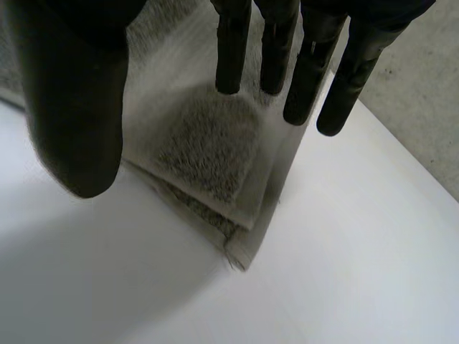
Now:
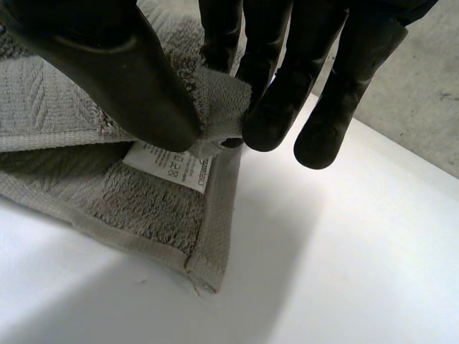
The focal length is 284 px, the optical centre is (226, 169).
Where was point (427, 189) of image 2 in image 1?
[438, 219]
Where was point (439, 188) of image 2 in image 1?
[449, 221]
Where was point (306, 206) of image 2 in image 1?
[329, 208]
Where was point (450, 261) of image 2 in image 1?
[434, 284]
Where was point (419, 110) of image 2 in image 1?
[458, 143]
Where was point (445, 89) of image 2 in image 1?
out of view
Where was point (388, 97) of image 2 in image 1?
[431, 123]
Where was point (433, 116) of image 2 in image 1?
out of view
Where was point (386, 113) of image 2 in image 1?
[424, 137]
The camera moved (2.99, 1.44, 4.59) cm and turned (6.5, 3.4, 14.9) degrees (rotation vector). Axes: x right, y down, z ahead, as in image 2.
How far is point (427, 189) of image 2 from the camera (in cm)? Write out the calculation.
Match in image 1: (438, 219)
Lens distortion: small
Corrected for the turn = (438, 219) rotated by (-6.5, -3.4, -14.9) degrees = (425, 197)
Shift in y = 197 − 189 = 8 px, too small to triangulate
Estimated depth ≈ 37.7 cm
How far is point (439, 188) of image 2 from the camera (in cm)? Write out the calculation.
Match in image 1: (449, 221)
Lens distortion: small
Corrected for the turn = (449, 221) rotated by (-6.5, -3.4, -14.9) degrees = (436, 196)
Shift in y = 196 − 188 = 8 px, too small to triangulate
Estimated depth ≈ 40.1 cm
